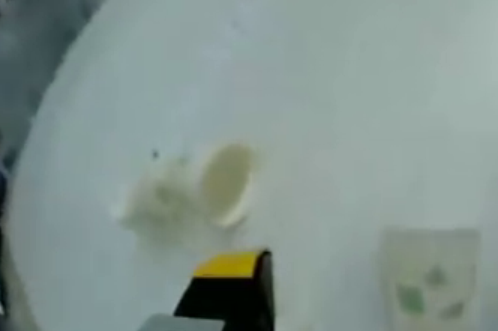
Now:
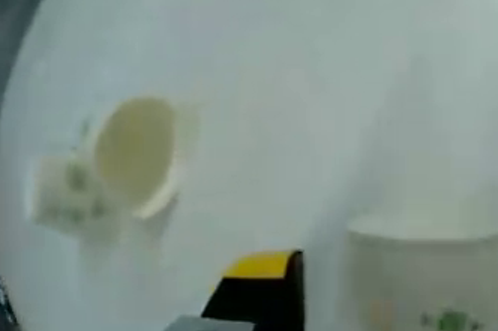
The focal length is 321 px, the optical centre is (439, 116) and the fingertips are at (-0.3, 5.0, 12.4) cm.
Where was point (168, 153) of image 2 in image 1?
[244, 182]
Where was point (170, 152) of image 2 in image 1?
[245, 181]
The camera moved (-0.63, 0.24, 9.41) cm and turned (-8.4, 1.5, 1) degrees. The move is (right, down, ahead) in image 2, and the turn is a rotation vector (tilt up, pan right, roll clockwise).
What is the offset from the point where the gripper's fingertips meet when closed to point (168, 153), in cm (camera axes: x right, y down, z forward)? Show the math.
Same point in image 1: (244, 182)
Lens distortion: too large to triangulate
Depth ≈ 15.1 cm
Right of the camera ≈ -17.6 cm
Down from the camera ≈ 2.4 cm
Offset = (right, down, depth) - fingertips = (-17.6, 2.4, 15.1) - (-0.3, 5.0, 12.4) = (-17.3, -2.6, 2.7) cm
Is that point where the fingertips would close? no
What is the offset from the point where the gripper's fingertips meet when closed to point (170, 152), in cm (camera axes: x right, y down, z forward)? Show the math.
Same point in image 1: (245, 181)
Lens distortion: too large to triangulate
Depth ≈ 15.2 cm
Right of the camera ≈ -17.5 cm
Down from the camera ≈ 2.3 cm
Offset = (right, down, depth) - fingertips = (-17.5, 2.3, 15.2) - (-0.3, 5.0, 12.4) = (-17.2, -2.7, 2.8) cm
Is that point where the fingertips would close? no
